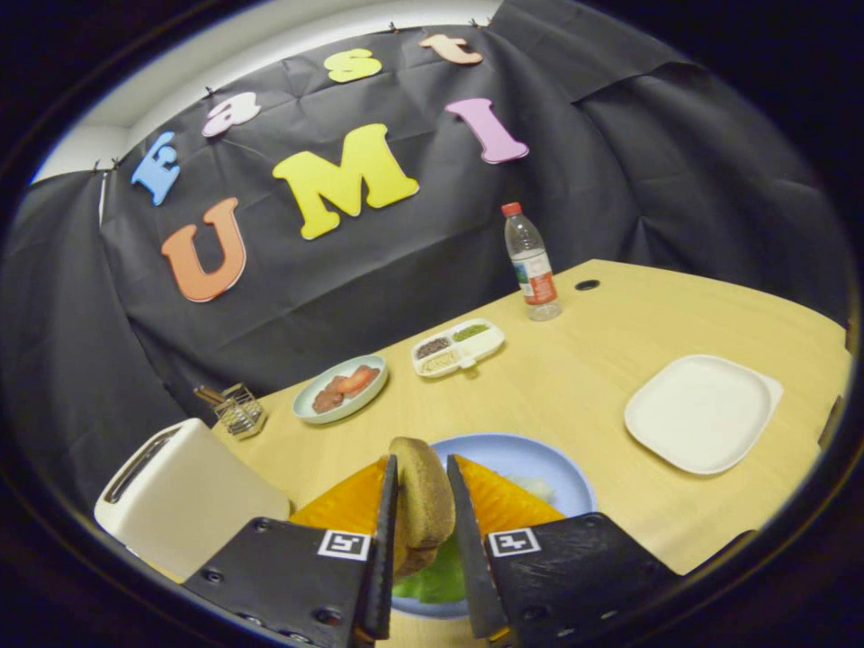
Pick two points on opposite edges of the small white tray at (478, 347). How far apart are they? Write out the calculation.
Real size: about 17.2 cm
Edges: (413, 368), (499, 329)
Size in the image = sqrt((499 - 413)^2 + (368 - 329)^2) = 94 px
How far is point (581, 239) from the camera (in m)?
0.808
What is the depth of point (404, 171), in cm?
69.8
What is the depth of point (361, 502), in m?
0.090
